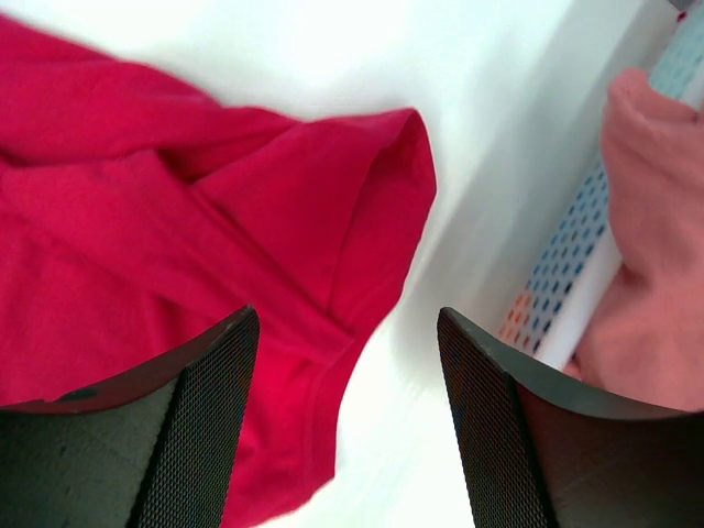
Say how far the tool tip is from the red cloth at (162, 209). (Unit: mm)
123 mm
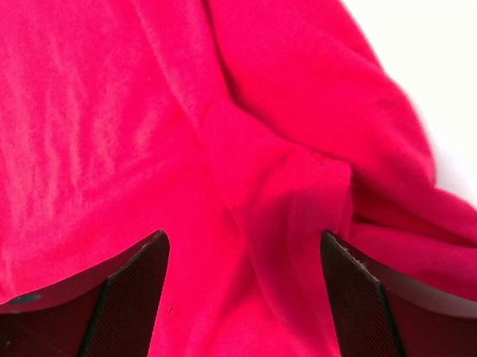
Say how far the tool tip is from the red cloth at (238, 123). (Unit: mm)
56 mm
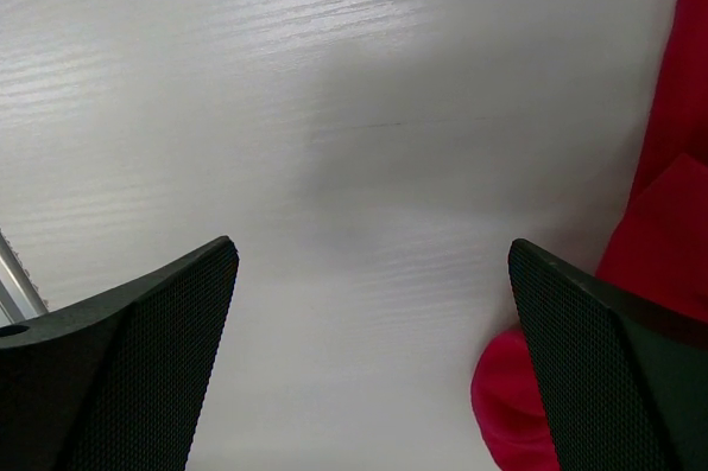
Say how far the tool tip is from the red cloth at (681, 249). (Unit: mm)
102 mm
